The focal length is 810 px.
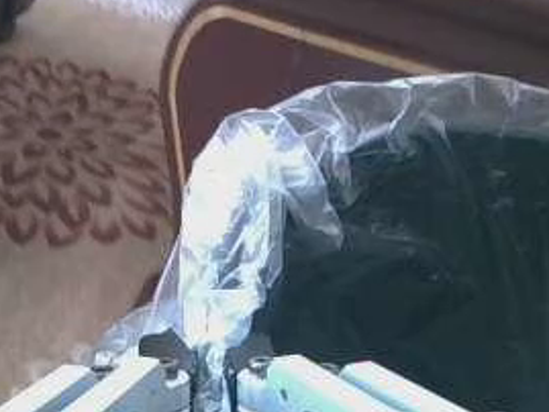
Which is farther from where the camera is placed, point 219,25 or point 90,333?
point 90,333

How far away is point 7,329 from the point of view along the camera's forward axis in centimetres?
85.3

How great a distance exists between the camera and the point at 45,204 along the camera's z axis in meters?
1.052

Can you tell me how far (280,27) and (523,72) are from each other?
20.6 centimetres

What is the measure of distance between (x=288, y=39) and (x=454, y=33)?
0.138 m

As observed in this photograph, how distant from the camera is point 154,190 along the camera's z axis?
1.157 metres

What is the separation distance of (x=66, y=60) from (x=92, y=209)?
0.465 m

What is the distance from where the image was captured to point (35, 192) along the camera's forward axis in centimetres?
107.2

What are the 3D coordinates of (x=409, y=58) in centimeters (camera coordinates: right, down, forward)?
(11.4, -12.7, 70.7)

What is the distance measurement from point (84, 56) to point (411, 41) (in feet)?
2.976

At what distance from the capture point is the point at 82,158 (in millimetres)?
1176

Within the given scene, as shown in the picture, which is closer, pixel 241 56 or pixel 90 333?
pixel 241 56

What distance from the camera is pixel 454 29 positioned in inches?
27.10

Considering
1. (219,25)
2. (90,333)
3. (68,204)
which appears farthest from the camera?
(68,204)

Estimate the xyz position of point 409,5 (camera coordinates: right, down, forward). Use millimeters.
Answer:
(110, -166, 678)

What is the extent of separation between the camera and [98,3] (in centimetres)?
170.7

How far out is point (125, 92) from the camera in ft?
4.575

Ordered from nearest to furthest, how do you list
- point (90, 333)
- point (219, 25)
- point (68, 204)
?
point (219, 25) < point (90, 333) < point (68, 204)

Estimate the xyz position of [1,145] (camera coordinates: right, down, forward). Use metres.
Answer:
(-0.400, -0.087, 1.134)

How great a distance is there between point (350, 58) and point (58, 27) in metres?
0.982

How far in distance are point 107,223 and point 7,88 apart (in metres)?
0.376

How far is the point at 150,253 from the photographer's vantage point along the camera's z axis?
103.7cm
